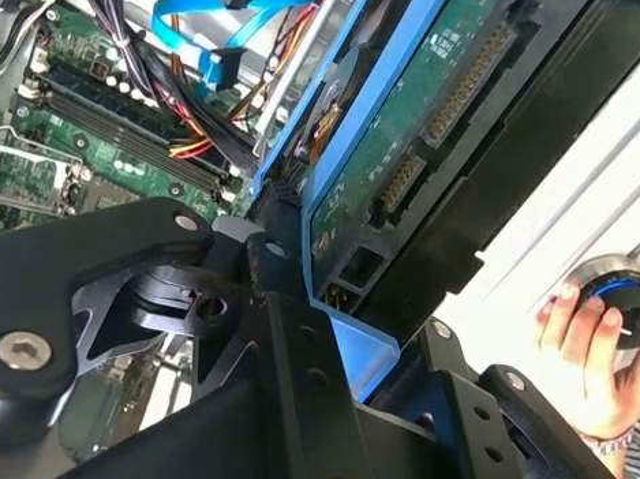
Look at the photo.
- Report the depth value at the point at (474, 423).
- Around 8.8 cm
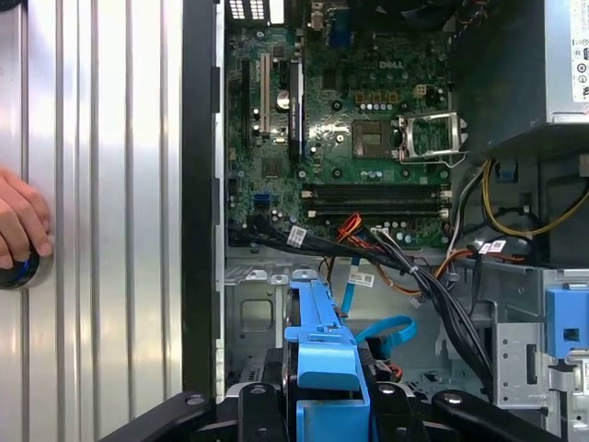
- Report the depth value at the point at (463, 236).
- Around 40.4 cm
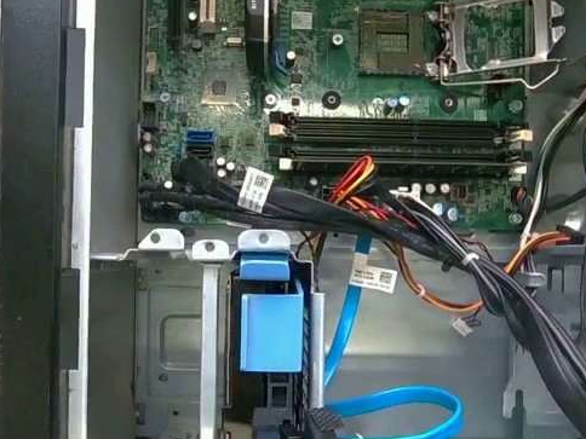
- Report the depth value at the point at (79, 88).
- Around 14.8 cm
